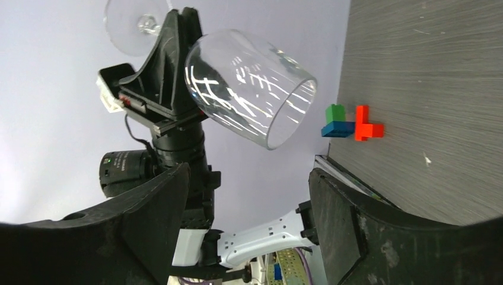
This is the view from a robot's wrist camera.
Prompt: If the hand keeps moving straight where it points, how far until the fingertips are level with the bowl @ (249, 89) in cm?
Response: 4.9

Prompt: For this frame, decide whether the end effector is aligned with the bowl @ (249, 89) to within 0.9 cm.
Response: No.

